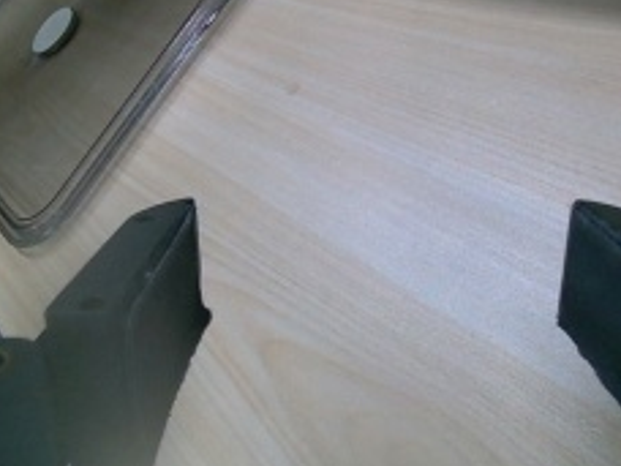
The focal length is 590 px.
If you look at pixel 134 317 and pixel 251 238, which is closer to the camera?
pixel 134 317

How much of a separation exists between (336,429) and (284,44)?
0.155 metres

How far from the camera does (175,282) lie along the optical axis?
8.9 cm

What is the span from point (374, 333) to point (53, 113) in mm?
243

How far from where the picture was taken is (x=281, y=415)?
16.7 cm

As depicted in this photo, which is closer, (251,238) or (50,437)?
(50,437)

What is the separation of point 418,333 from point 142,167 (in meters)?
0.153

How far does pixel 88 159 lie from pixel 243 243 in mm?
111

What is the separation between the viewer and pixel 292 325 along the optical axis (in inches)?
7.00

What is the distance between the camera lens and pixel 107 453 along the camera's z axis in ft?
0.246

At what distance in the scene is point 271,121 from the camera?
0.734 feet

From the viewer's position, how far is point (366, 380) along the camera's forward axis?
0.516ft

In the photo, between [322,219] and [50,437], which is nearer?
[50,437]

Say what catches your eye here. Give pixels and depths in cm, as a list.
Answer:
- lid (107, 39): 32.7 cm

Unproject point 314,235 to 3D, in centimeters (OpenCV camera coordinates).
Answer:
(0.1, 0.1, 18.8)

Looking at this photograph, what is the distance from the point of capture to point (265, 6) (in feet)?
0.856

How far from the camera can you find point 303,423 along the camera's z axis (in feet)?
0.532

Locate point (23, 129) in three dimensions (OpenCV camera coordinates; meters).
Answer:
(-0.161, -0.058, 0.333)
